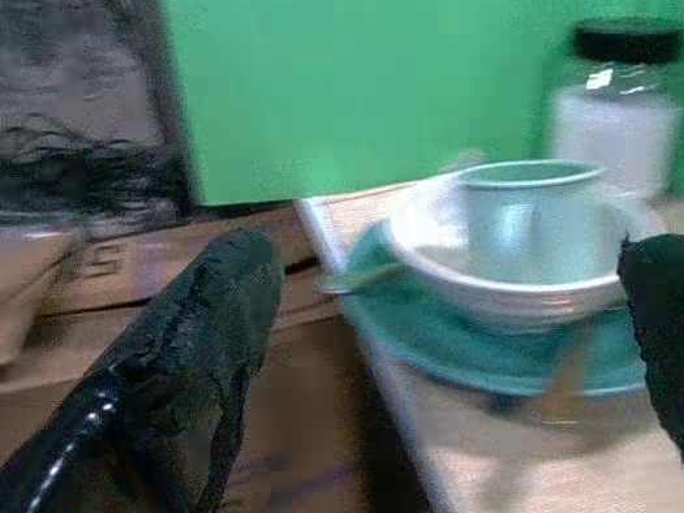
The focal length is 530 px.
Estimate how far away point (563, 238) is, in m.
0.272
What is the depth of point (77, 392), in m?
0.058
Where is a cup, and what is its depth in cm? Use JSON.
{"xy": [530, 211], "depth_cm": 26.1}
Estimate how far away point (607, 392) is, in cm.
22.8
